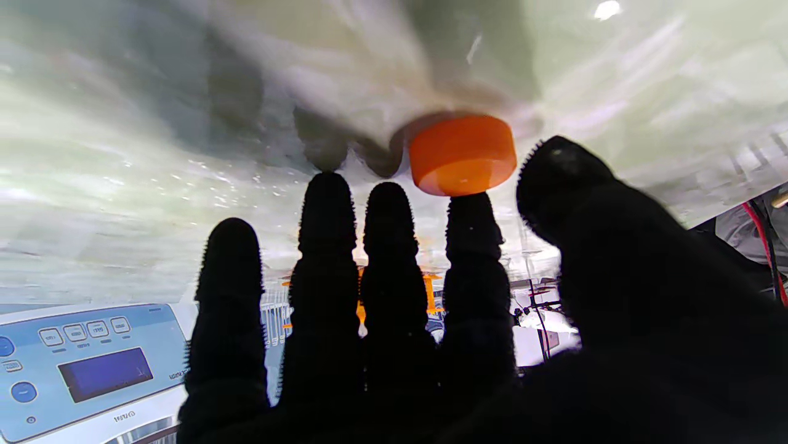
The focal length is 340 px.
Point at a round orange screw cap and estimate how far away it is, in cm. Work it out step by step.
Pixel: (463, 156)
Edges: (410, 165), (514, 147)
Size in pixels = √((514 − 410)² + (165 − 147)²) = 106 px
Actual size ≈ 3.1 cm
Distance from the camera = focal length × actual size / size in pixels = 340 × 3.1 / 106 = 9.9 cm
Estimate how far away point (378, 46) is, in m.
0.069
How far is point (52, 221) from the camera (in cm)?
14.5
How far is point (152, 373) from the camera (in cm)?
63.2
